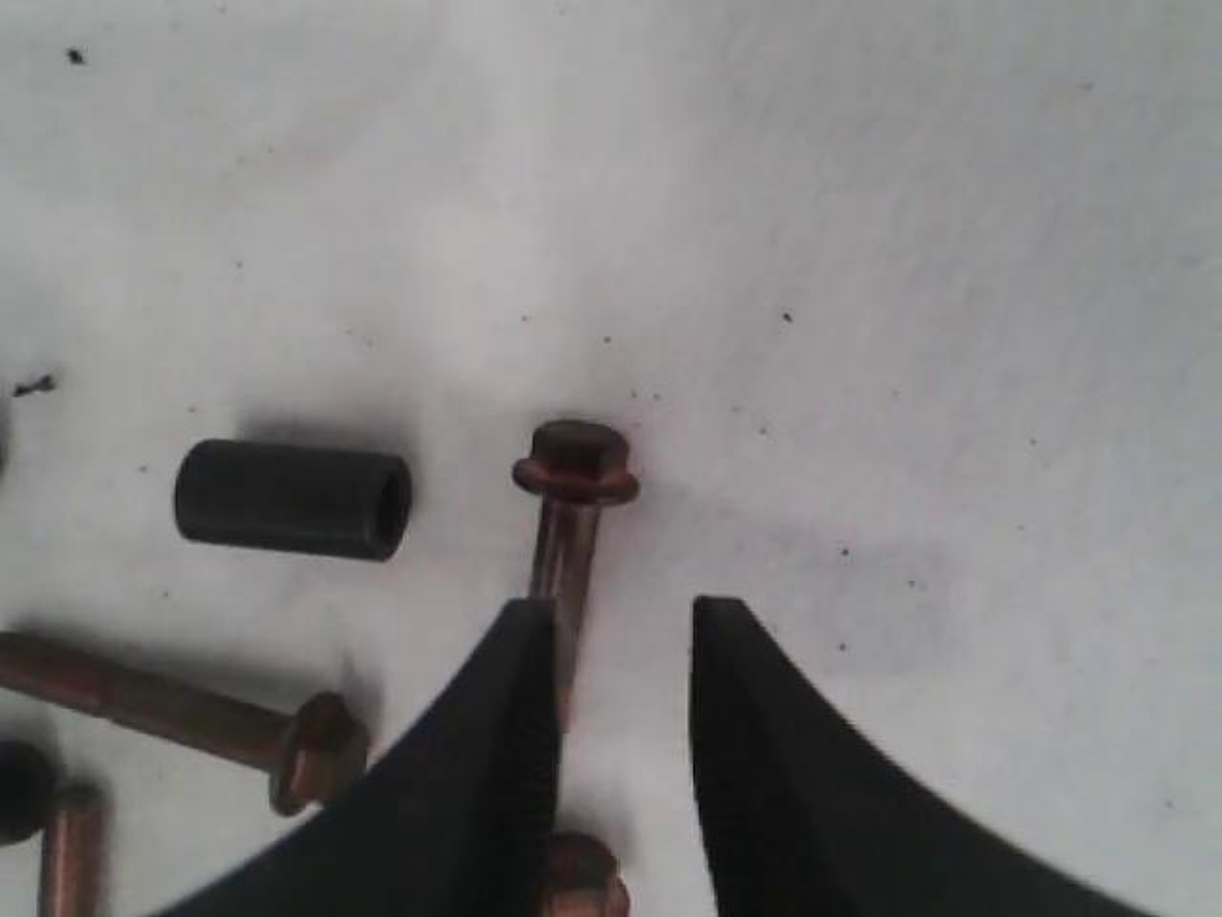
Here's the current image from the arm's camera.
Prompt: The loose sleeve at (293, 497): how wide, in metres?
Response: 0.018 m.

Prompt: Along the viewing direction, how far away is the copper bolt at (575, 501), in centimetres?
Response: 15.2 cm.

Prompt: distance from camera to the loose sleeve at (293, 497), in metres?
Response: 0.152 m.

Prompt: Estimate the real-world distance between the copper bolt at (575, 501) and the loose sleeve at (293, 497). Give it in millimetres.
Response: 45 mm.

